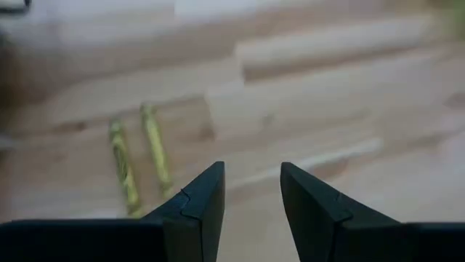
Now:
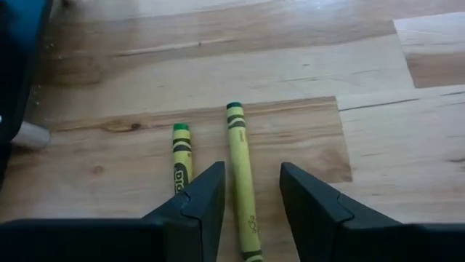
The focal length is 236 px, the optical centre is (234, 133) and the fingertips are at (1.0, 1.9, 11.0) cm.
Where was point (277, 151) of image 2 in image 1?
[174, 128]
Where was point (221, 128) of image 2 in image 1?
[139, 119]
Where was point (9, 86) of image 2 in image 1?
out of view
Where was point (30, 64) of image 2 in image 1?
out of view
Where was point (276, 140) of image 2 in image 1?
[172, 122]
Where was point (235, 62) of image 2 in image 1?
[141, 77]
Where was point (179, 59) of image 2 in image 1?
[102, 78]
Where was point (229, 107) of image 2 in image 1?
[142, 106]
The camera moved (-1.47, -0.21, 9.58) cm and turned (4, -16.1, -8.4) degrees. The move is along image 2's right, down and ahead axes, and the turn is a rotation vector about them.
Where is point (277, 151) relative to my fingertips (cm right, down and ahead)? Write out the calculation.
Match in image 1: (174, 128)
Lens distortion: small
Corrected for the turn = (174, 128) rotated by (-4, 16.1, 8.4) degrees = (241, 141)
Shift in x = 241 - 277 = -36 px
Pixels from centre = 241 - 234 = 7 px
Depth = (focal length × move right - pixels from centre × move ahead) / shift = (236 × (-1.47) - 7 × 9.58) / (-36) = (-346.92 - 67.06) / (-36) = -413.98 / (-36) = 11.5 cm
Right of the camera = (x - centre x) × depth / focal length = (277 - 234) × 11.5 / 236 = 2.1 cm
Down from the camera = (y - centre y) × depth / focal length = (151 - 133) × 11.5 / 236 = 0.9 cm
From the fingertips = (right, down, depth) - fingertips = (2.1, 0.9, 11.5) - (1.0, 1.9, 11.0) = (1.1, -1.0, 0.5) cm
Is that point where the fingertips would close? maybe
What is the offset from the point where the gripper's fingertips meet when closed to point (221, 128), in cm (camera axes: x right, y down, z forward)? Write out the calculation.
Match in image 1: (139, 119)
Lens distortion: small
Corrected for the turn = (139, 119) rotated by (-4, 16.1, 8.4) degrees = (212, 128)
Shift in x = 212 - 221 = -9 px, too small to triangulate
Depth by eye ≈ 12.2 cm
Right of the camera = (x - centre x) × depth / focal length = (221 - 234) × 12.2 / 236 = -0.7 cm
Down from the camera = (y - centre y) × depth / focal length = (128 - 133) × 12.2 / 236 = -0.3 cm
From the fingertips = (right, down, depth) - fingertips = (-0.7, -0.3, 12.2) - (1.0, 1.9, 11.0) = (-1.7, -2.2, 1.2) cm
Is that point where the fingertips would close? no
